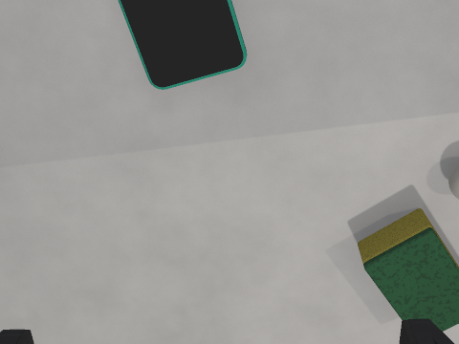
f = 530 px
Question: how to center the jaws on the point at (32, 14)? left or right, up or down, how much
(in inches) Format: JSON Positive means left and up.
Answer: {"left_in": 5.4, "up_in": 1.0}

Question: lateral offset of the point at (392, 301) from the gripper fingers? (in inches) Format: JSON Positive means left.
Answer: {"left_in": -4.4}

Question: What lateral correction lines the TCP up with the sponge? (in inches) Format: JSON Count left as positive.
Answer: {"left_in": -5.0}

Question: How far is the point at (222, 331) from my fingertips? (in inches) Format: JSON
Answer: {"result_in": 14.0}

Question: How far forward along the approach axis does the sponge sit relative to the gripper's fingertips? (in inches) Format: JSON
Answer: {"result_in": 8.8}

